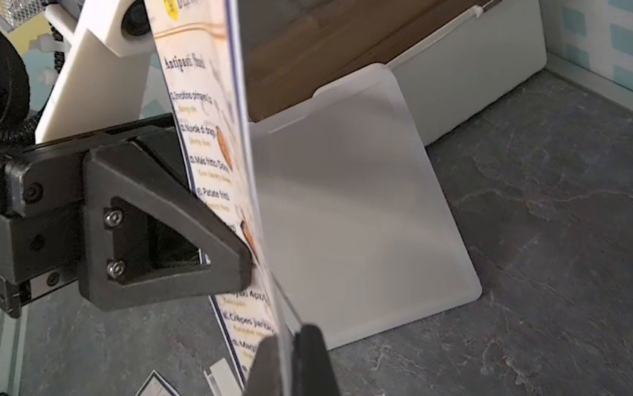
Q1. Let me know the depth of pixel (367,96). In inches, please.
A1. Around 13.9 inches.

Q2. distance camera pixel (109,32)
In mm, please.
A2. 183 millimetres, roughly.

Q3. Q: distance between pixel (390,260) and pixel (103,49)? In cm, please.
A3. Just about 29.9 centimetres.

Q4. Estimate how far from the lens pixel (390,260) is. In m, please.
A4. 0.437 metres from the camera.

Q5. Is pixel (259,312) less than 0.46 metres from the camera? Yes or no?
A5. yes

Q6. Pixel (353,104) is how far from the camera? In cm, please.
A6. Looks like 35.5 centimetres.

